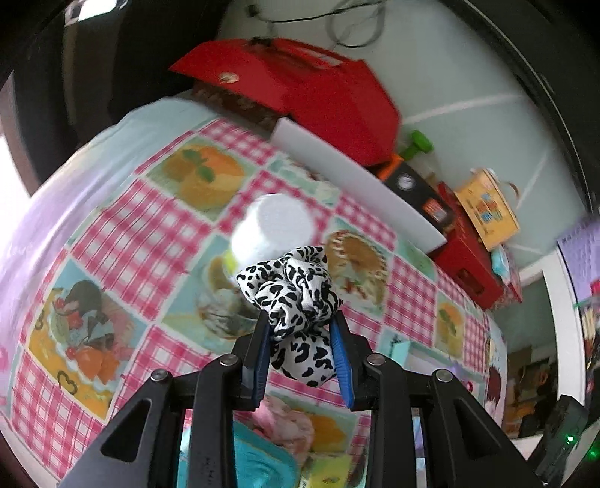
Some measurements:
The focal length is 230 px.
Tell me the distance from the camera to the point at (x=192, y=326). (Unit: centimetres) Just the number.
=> 18.6
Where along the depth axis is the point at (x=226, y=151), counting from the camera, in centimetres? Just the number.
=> 28.4
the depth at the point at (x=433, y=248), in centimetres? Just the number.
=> 42.1
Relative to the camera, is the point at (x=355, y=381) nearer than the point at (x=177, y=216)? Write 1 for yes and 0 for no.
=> 1
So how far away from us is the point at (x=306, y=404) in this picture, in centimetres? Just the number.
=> 19.6
